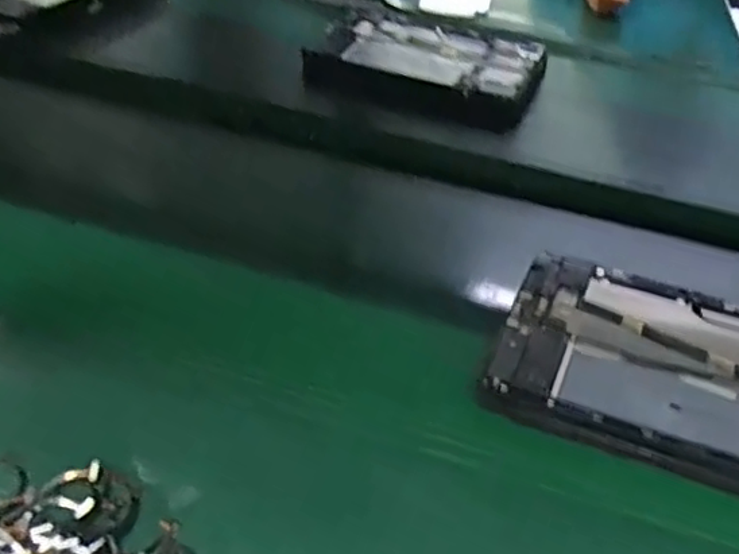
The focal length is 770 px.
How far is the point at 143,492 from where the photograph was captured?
1.433 ft

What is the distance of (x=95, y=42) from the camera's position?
0.95 m

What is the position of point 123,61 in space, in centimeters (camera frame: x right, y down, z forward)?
(-30.7, -27.4, 101.1)

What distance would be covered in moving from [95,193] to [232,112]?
199 millimetres

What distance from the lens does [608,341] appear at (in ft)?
1.66

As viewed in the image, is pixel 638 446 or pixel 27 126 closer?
pixel 638 446

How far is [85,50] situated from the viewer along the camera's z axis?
37.11 inches

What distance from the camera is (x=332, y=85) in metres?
0.88

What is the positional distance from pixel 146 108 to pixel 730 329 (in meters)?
0.54

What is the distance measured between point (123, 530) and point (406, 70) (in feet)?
1.76

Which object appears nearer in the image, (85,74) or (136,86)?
(85,74)

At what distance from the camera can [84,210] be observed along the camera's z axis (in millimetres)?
715

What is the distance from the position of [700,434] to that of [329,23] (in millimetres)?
595

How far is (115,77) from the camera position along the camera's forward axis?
0.66 metres

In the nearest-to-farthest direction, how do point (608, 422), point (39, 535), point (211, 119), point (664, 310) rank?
point (39, 535) < point (608, 422) < point (664, 310) < point (211, 119)

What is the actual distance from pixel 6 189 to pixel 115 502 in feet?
0.90

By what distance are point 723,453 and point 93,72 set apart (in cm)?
53.7

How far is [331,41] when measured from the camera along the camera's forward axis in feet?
2.72

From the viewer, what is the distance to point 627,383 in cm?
47.6

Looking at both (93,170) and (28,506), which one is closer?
(28,506)

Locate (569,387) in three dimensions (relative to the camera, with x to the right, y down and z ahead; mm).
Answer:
(125, 69, 471)

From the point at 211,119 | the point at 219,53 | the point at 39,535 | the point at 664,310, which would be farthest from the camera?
the point at 219,53

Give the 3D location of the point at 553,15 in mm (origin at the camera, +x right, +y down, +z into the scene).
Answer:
(269, -381, 1089)
